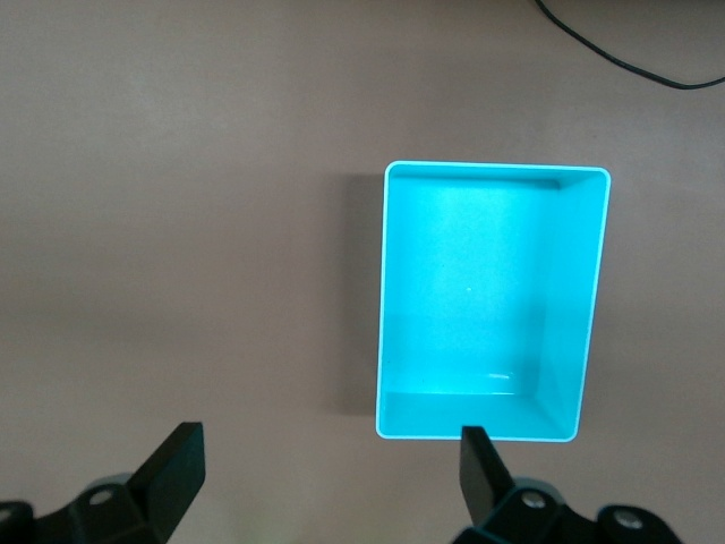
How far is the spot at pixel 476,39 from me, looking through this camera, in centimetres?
52.6
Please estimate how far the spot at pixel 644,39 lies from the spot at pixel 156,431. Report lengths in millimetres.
817
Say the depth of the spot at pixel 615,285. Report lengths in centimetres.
58.3
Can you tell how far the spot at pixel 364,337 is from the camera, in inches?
23.4
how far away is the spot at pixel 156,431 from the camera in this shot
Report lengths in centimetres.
61.7
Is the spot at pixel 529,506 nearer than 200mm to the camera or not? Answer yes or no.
Yes
